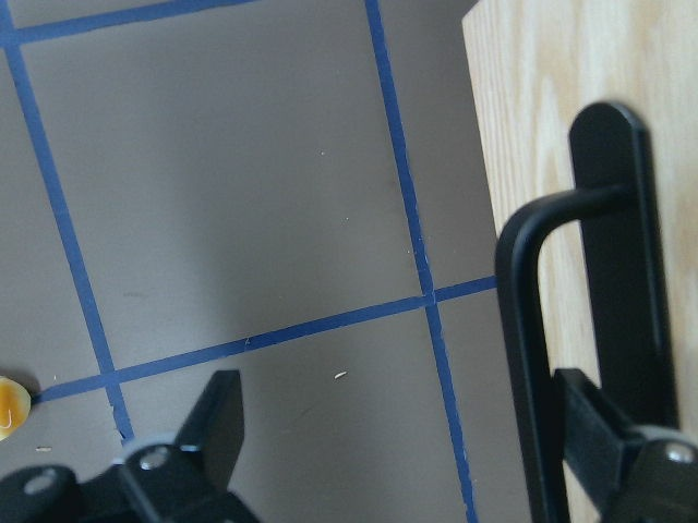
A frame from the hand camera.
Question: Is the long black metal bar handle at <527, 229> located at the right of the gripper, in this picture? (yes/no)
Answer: yes

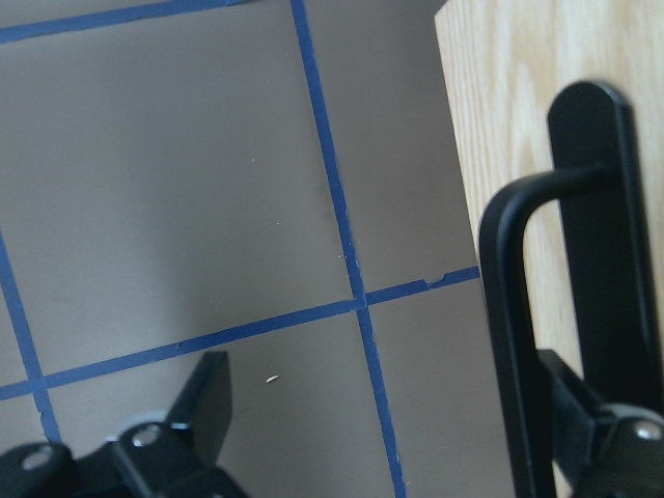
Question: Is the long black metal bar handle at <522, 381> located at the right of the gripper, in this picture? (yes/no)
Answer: yes

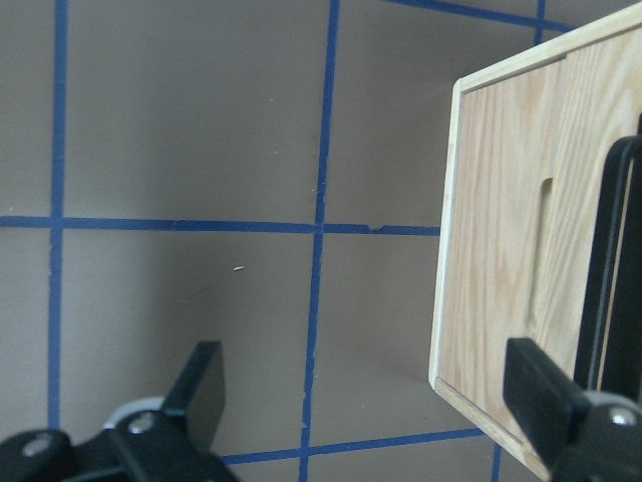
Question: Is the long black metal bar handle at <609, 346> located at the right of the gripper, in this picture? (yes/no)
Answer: yes

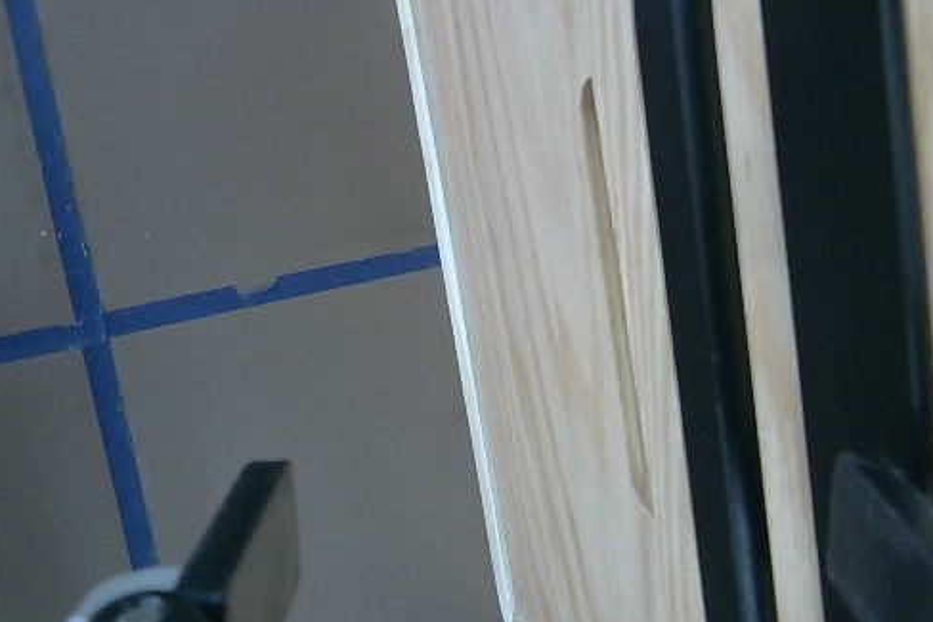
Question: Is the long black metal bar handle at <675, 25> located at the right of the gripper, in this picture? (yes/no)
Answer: yes

